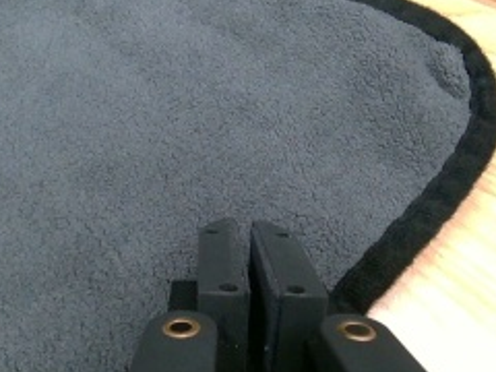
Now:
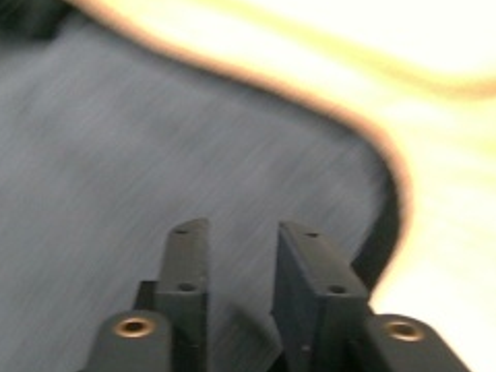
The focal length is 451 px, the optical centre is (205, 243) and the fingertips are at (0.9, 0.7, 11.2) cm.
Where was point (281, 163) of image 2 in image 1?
[367, 64]
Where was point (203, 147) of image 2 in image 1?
[279, 46]
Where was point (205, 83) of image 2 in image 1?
out of view
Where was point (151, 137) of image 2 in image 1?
[221, 34]
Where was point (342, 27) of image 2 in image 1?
out of view
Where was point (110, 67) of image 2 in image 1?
out of view
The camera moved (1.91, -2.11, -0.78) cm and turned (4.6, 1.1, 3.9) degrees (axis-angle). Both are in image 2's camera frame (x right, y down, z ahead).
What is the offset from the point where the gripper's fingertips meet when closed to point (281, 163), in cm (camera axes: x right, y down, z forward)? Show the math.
In image 1: (367, 64)
Lens distortion: small
With the camera's turn undone = (367, 64) rotated by (-4.6, -1.1, -3.9) degrees = (342, 96)
Parallax in y = 96 - 163 = -67 px
Pixels from centre = 96 - 243 = -147 px
Depth = (focal length * move down - pixels from centre * move ahead) / parallax = (451 * (-2.11) - (-147) * (-0.78)) / (-67) = (-951.61 - 114.66) / (-67) = -1066.27 / (-67) = 15.9 cm
Right of the camera = (x - centre x) * depth / focal length = (281 - 205) * 15.9 / 451 = 2.7 cm
Down from the camera = (y - centre y) * depth / focal length = (163 - 243) * 15.9 / 451 = -2.8 cm
From the fingertips = (right, down, depth) - fingertips = (2.7, -2.8, 15.9) - (0.9, 0.7, 11.2) = (1.8, -3.5, 4.7) cm
Between the fingers? no
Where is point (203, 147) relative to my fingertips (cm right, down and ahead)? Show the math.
In image 1: (279, 46)
Lens distortion: small
With the camera's turn undone = (279, 46) rotated by (-4.6, -1.1, -3.9) degrees = (256, 84)
Parallax in y = 84 - 147 = -63 px
Pixels from centre = 84 - 243 = -159 px
Depth = (focal length * move down - pixels from centre * move ahead) / parallax = (451 * (-2.11) - (-159) * (-0.78)) / (-63) = (-951.61 - 124.02) / (-63) = -1075.63 / (-63) = 17.1 cm
Right of the camera = (x - centre x) * depth / focal length = (203 - 205) * 17.1 / 451 = -0.1 cm
Down from the camera = (y - centre y) * depth / focal length = (147 - 243) * 17.1 / 451 = -3.6 cm
From the fingertips = (right, down, depth) - fingertips = (-0.1, -3.6, 17.1) - (0.9, 0.7, 11.2) = (-1.0, -4.3, 5.9) cm
Between the fingers? no
